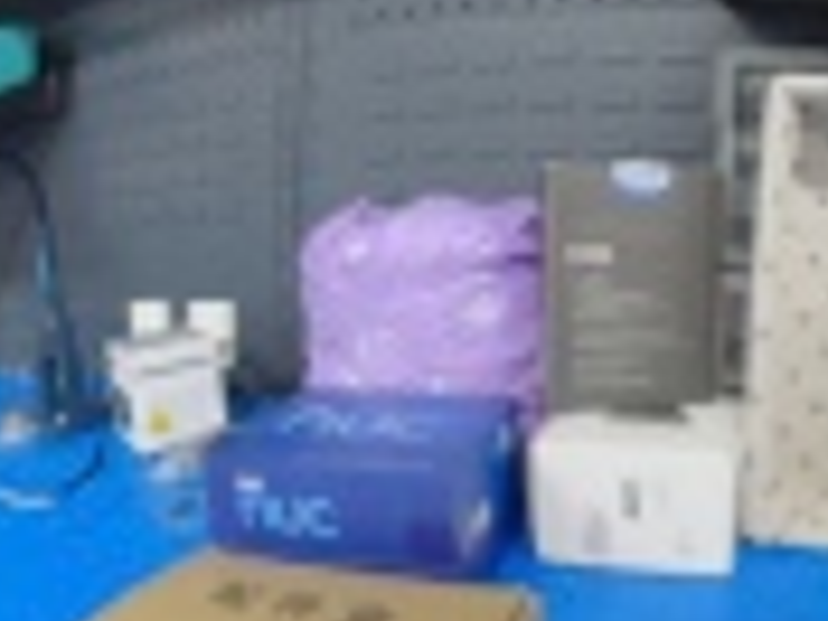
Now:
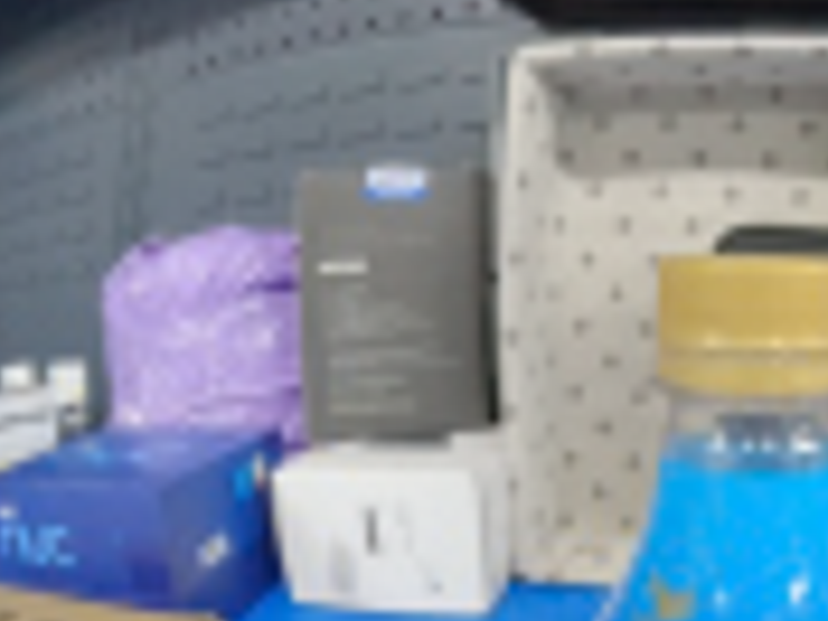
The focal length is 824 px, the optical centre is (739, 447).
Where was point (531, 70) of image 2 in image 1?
[786, 97]
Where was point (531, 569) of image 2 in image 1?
[757, 532]
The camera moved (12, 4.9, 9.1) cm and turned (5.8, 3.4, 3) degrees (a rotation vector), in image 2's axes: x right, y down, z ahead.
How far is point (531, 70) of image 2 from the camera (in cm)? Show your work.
Same point in image 1: (786, 97)
Lens distortion: too large to triangulate
Estimated depth ~ 46.4 cm
